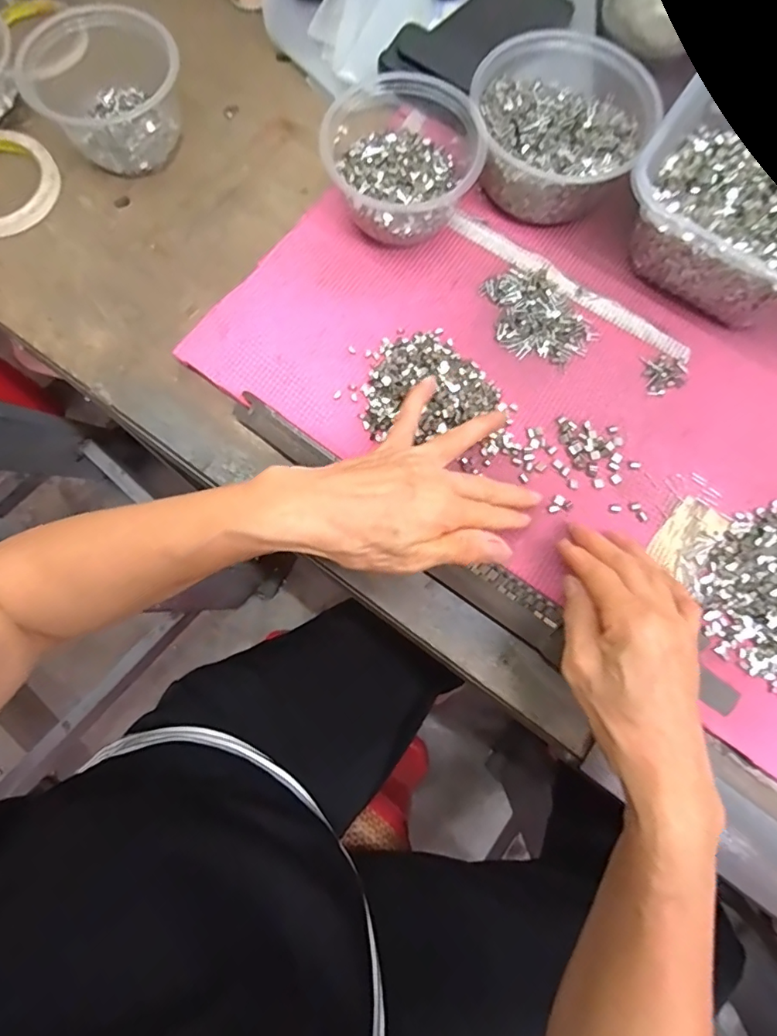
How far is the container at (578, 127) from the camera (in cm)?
40.3
